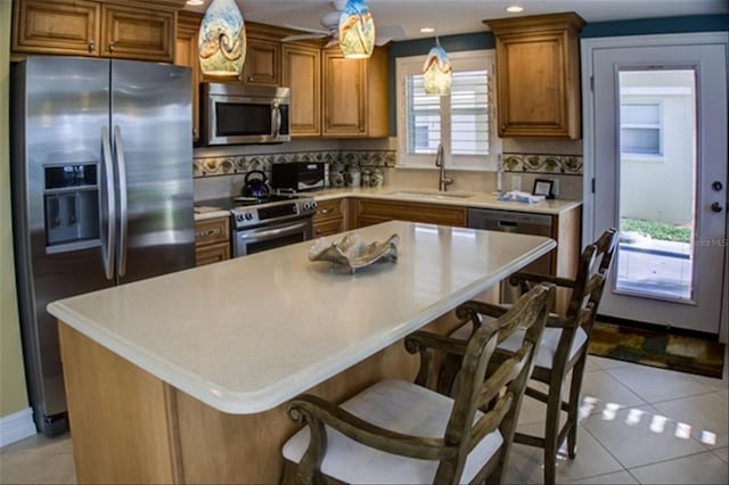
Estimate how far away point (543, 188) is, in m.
4.637
